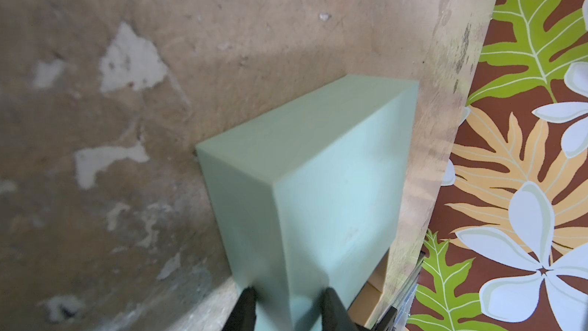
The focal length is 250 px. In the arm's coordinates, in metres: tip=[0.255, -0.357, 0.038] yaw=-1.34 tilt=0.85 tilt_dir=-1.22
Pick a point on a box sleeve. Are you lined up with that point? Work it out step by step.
Box sleeve: pixel (323, 176)
Where the gripper would land if it went straight down: (290, 304)
Offset right in the picture ≈ 0.002 m
Offset up in the picture ≈ 0.053 m
Picture right, in the arm's axes = (cos(yaw), sin(yaw)) = (cos(-1.34), sin(-1.34)) = (0.229, -0.973)
Picture up, in the arm's axes = (-sin(yaw), cos(yaw)) = (0.973, 0.229)
Move = offset right × picture right + offset up × picture up = 0.002 × (0.229, -0.973) + 0.053 × (0.973, 0.229) = (0.052, 0.010) m
Goal = tip + move = (0.255, -0.357) + (0.052, 0.010) = (0.307, -0.347) m
Length of the move = √(0.052² + 0.010²) = 0.053 m
Lined up (within 0.02 m)? 0.053 ≥ 0.02, so no
